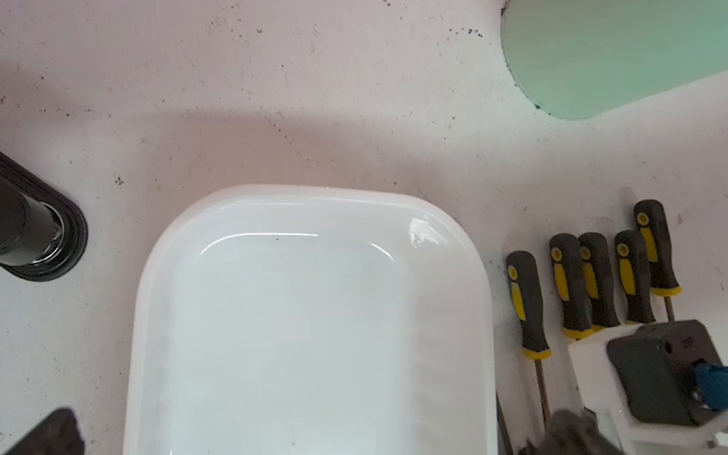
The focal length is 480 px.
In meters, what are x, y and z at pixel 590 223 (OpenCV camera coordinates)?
(0.154, -0.005, 0.353)

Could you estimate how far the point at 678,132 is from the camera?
0.387 m

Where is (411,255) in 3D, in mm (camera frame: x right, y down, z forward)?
(26, 14, 288)

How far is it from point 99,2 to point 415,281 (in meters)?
0.239

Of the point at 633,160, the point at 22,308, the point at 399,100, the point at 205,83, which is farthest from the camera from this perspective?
the point at 633,160

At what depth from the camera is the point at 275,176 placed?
27.4 centimetres

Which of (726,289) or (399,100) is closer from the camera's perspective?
(399,100)

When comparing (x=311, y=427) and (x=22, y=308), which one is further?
(x=311, y=427)

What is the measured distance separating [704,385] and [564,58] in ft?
0.574

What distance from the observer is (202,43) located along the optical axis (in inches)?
10.39

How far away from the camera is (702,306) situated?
1.252ft

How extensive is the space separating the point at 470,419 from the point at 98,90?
10.11 inches

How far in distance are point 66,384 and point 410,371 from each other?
0.186 m

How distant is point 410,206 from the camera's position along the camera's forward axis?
0.760 feet

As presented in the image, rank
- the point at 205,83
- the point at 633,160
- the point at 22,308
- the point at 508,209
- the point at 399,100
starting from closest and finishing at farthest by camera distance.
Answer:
the point at 22,308
the point at 205,83
the point at 399,100
the point at 508,209
the point at 633,160

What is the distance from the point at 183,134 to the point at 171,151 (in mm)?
11

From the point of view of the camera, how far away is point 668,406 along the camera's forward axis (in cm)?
24.5

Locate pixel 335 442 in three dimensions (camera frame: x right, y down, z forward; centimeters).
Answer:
(-1.8, 11.0, 27.9)

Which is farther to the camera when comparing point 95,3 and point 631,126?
point 631,126

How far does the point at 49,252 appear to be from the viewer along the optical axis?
22.0cm

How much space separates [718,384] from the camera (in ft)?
0.776

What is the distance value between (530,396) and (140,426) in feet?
0.771

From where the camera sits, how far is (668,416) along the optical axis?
246 mm
